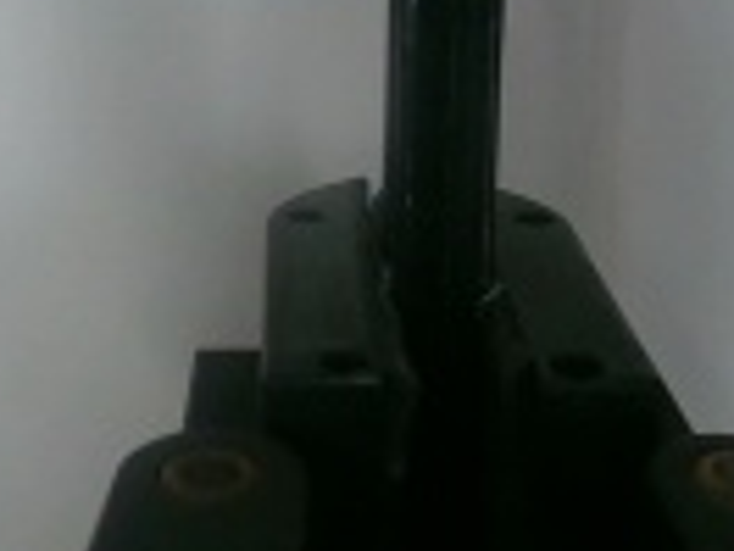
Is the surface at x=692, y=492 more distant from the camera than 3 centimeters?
yes
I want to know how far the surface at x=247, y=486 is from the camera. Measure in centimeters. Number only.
7.4
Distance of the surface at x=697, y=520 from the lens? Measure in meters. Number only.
0.073
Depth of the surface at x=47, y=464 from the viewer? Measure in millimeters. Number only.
189
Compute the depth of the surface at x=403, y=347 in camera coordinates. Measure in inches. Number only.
3.6
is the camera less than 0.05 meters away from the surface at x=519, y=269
no
